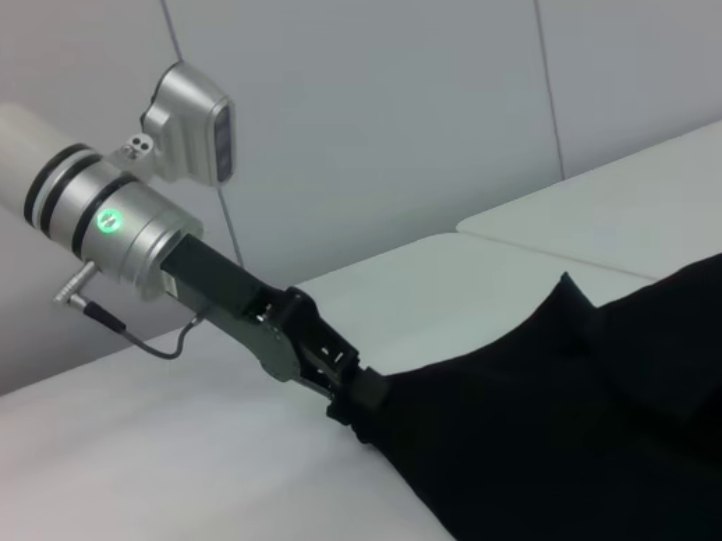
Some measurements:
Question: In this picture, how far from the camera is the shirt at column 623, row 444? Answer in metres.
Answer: 0.439 meters

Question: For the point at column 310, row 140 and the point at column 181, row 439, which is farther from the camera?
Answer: the point at column 310, row 140

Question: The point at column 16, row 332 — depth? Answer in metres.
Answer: 0.786 meters

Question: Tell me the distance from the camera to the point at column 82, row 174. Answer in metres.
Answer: 0.493 meters

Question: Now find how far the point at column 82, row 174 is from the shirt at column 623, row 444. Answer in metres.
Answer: 0.334 meters

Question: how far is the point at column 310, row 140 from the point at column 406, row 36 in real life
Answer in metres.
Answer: 0.149 meters

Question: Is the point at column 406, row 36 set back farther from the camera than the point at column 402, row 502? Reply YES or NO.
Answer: YES

